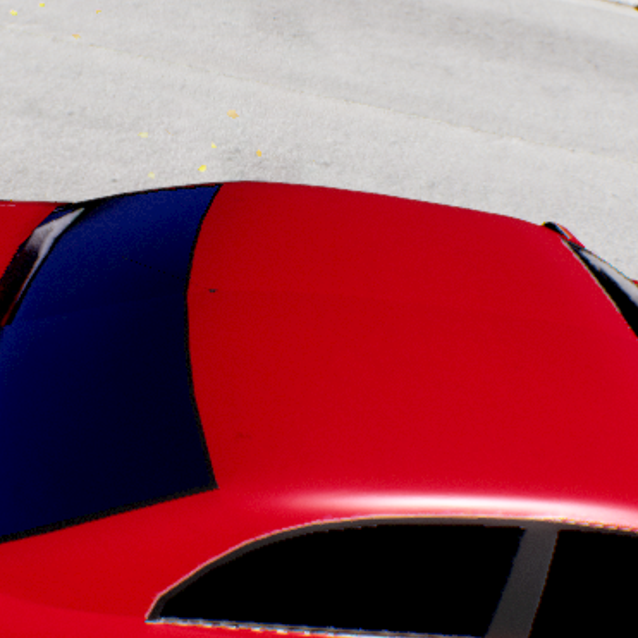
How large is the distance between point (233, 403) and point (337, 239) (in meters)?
0.79

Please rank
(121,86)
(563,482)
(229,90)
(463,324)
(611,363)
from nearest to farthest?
1. (563,482)
2. (463,324)
3. (611,363)
4. (121,86)
5. (229,90)

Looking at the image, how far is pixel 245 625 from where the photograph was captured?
1720 mm

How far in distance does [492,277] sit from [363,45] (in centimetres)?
508

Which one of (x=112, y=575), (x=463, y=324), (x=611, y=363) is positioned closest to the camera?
(x=112, y=575)

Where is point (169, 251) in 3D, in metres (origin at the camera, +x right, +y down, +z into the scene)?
(-0.56, -0.25, 1.95)

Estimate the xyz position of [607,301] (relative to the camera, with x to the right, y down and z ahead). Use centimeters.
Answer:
(114, -9, 245)

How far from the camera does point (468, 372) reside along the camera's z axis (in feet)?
6.19

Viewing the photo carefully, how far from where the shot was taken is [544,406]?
191 centimetres

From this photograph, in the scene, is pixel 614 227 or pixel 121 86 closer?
pixel 121 86

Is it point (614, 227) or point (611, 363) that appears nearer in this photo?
point (611, 363)

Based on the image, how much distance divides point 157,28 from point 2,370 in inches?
193

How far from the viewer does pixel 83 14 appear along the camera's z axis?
16.8 ft

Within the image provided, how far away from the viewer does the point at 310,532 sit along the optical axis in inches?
61.4

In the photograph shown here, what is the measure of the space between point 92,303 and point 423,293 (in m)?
1.18

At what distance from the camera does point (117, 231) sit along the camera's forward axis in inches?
82.1

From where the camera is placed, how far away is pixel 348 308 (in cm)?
189

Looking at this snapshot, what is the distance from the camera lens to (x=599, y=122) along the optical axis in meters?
6.67

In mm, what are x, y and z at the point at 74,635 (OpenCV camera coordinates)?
(-702, 889, 1586)

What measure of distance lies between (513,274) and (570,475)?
2.55 feet

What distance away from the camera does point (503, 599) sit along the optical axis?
73.9 inches

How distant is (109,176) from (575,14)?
25.7 ft
